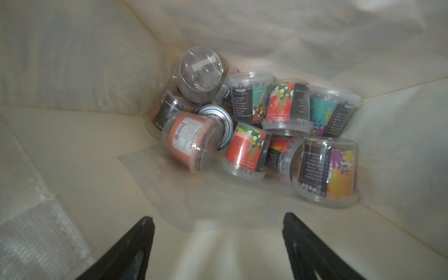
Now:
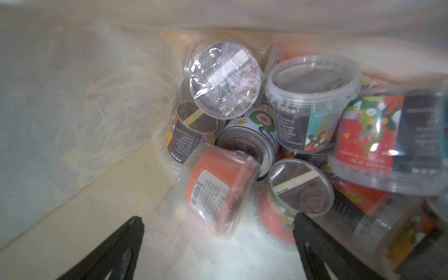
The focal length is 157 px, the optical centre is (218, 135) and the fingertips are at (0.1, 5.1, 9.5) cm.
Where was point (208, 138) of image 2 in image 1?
[187, 111]
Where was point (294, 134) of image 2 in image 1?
[246, 107]
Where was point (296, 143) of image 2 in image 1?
[247, 115]
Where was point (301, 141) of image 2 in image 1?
[250, 113]
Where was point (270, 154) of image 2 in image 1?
[230, 125]
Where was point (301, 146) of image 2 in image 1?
[250, 117]
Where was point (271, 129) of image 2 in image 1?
[231, 113]
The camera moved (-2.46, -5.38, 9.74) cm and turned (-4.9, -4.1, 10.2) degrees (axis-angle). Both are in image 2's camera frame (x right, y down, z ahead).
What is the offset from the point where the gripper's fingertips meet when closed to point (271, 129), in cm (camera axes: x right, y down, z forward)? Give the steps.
Same point in image 1: (231, 113)
Lens distortion: small
Without the rotation = (231, 113) rotated by (4.9, 4.1, -10.2) degrees = (237, 96)
Disparity in x = 237 - 271 = -34 px
Pixels from centre = 237 - 218 = 19 px
Depth = (focal length × move right - pixels from centre × move ahead) / disparity = (157 × (-2.46) - 19 × 9.74) / (-34) = (-386.22 - 185.06) / (-34) = -571.28 / (-34) = 16.8 cm
Right of the camera = (x - centre x) × depth / focal length = (271 - 218) × 16.8 / 157 = 5.7 cm
Down from the camera = (y - centre y) × depth / focal length = (129 - 135) × 16.8 / 157 = -0.6 cm
From the fingertips = (right, down, depth) - fingertips = (5.7, -0.6, 16.8) - (0.1, 5.1, 9.5) = (5.6, -5.7, 7.3) cm
Is that point where the fingertips would close? no
